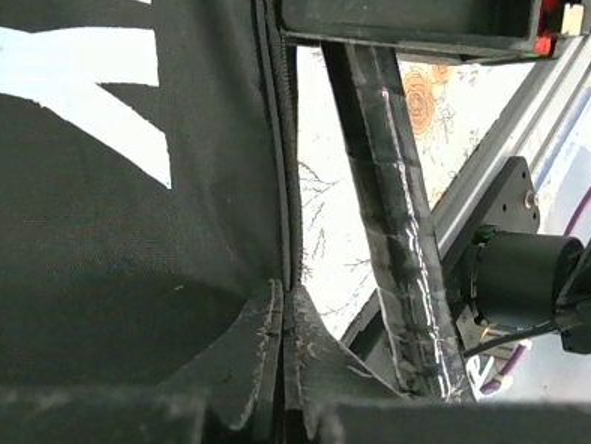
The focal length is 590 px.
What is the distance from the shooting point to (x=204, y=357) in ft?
0.31

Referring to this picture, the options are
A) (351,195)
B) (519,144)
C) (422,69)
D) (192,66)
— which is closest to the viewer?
(192,66)

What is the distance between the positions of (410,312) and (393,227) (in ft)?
0.10

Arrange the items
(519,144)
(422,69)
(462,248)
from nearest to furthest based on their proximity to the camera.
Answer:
(422,69)
(462,248)
(519,144)

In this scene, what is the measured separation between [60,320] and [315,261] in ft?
0.48

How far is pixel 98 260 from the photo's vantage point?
17.3cm

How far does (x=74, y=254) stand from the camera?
0.561ft

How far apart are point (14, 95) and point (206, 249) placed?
70mm

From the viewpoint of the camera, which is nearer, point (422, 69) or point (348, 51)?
point (348, 51)

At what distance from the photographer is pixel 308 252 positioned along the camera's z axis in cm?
29.1

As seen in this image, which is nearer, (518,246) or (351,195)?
(351,195)

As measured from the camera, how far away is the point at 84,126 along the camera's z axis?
168 mm

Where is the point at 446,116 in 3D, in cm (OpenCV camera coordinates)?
(9.7, -6.8, 37.9)

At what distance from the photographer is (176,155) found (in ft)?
0.57

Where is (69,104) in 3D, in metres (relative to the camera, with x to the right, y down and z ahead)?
(-0.065, -0.034, 0.166)

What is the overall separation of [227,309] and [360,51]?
3.57 inches

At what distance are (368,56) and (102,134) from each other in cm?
8.5

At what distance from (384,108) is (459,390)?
3.87 inches

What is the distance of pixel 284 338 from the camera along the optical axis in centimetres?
10.6

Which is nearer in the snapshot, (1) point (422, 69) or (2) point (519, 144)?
(1) point (422, 69)

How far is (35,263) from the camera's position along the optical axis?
0.17m

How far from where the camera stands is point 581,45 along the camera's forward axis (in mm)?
547

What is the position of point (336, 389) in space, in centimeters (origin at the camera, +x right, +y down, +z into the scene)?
(0.6, 2.3, 8.1)
